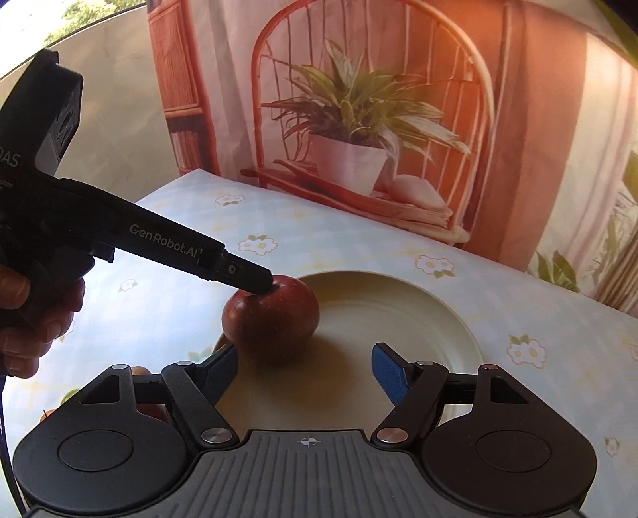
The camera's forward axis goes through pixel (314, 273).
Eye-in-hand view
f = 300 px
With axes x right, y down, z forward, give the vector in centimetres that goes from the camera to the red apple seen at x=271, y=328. (-2.1, 3.1, 18.5)
